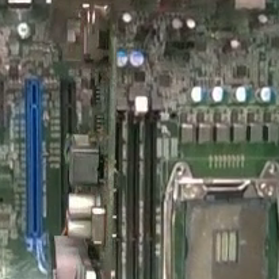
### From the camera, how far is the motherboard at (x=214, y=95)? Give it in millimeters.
321 mm

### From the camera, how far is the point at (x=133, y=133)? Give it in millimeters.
318 mm

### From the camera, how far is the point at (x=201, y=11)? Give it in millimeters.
324 mm

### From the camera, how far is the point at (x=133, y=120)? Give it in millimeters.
317 mm

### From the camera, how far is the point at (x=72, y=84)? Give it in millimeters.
308 mm

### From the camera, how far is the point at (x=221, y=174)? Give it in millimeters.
333 mm

